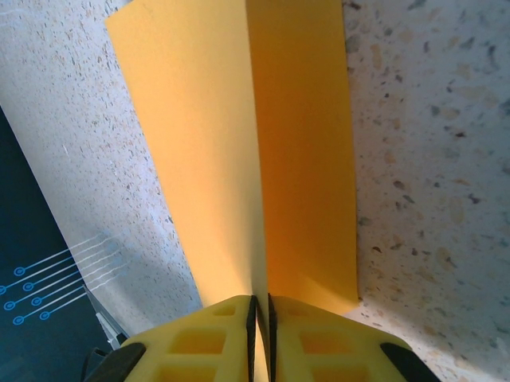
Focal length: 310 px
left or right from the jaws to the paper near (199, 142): left
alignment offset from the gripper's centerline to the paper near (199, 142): 2.2 cm to the left / 4.0 cm up
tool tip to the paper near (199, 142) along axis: 3.9 cm
